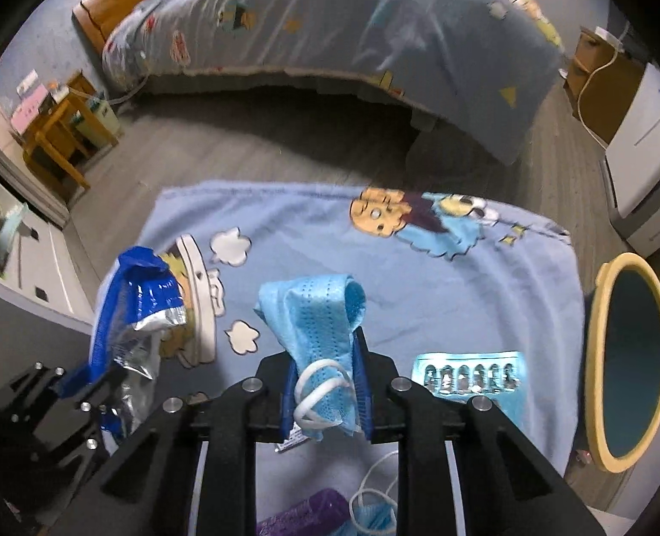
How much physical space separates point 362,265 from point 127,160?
1099mm

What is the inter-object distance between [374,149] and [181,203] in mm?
469

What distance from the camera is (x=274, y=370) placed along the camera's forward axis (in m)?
0.084

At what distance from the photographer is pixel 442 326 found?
19.3 centimetres

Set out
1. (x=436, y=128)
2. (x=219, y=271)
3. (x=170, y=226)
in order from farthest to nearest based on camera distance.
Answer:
(x=436, y=128) > (x=170, y=226) > (x=219, y=271)

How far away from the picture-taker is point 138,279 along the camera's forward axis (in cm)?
12.8

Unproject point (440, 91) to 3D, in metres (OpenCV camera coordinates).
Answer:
(0.172, -0.274, 0.314)

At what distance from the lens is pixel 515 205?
0.484m

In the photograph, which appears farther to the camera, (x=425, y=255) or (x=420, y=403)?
(x=425, y=255)

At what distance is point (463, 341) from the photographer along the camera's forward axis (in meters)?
0.184

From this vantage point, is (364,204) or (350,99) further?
(350,99)

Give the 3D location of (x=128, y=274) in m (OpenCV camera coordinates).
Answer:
(-0.121, 0.004, 0.124)

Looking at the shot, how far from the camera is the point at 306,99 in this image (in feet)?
2.295

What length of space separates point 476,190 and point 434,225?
0.396 metres

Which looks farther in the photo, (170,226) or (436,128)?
(436,128)

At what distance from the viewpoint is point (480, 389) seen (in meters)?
0.158

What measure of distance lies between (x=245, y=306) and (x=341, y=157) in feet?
1.553

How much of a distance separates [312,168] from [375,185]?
0.153 metres

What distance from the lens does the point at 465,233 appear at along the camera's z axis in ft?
0.694

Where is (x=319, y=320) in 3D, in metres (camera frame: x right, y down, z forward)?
(-0.004, 0.019, 0.094)

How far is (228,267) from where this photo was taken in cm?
23.7

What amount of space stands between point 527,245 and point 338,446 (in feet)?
0.793

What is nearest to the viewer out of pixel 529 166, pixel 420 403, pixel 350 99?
pixel 420 403
